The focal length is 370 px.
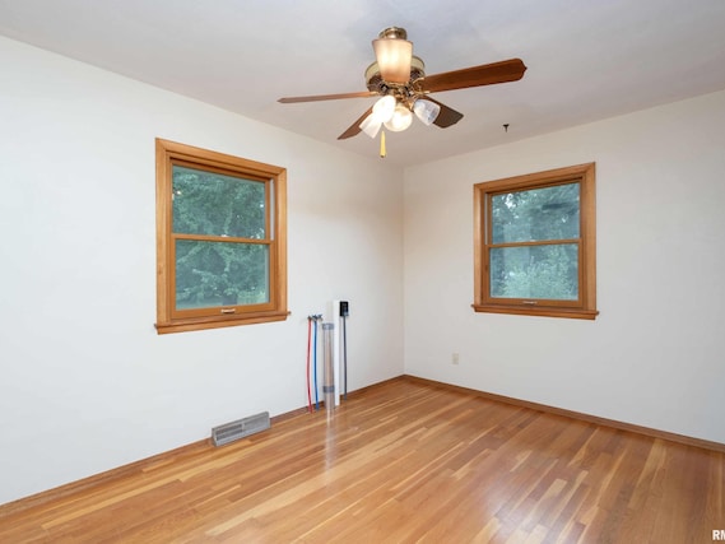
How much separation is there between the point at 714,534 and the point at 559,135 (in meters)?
2.99

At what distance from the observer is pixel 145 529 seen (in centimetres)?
185

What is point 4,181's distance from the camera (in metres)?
1.97

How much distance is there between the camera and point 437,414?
347cm

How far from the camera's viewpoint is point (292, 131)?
11.1ft

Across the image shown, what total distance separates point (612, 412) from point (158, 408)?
3.61 metres

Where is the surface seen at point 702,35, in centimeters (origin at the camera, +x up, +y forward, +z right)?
(128, 211, 184)

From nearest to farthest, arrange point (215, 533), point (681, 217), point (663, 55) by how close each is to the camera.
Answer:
1. point (215, 533)
2. point (663, 55)
3. point (681, 217)

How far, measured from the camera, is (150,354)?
2.53 m

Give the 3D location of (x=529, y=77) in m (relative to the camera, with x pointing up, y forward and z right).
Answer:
(1.29, 2.52, 1.09)

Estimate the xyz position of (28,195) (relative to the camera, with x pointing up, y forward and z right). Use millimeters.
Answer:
(436, 2046, -1905)

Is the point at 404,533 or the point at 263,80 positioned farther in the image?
the point at 263,80

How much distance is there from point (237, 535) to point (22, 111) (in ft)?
8.45

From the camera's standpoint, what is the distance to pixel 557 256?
11.8 feet

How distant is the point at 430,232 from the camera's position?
442 centimetres

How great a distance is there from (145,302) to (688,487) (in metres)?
3.62

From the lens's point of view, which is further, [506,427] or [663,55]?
[506,427]

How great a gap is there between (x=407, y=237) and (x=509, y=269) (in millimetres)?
1264

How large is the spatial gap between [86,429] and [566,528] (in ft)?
9.10

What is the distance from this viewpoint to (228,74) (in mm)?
2406

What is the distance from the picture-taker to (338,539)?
181 cm

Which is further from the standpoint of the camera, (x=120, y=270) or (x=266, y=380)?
(x=266, y=380)

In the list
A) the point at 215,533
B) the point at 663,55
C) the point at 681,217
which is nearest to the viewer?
the point at 215,533
